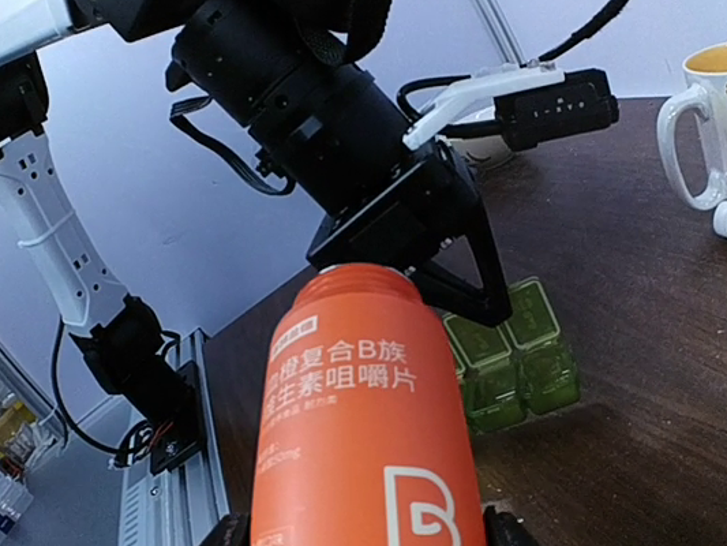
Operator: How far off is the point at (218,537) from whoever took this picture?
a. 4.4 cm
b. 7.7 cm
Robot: b
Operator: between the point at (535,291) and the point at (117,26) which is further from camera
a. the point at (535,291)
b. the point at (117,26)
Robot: a
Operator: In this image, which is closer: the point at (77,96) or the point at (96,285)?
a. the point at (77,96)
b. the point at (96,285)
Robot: b
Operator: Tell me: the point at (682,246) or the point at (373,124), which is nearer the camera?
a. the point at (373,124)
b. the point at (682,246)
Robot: a
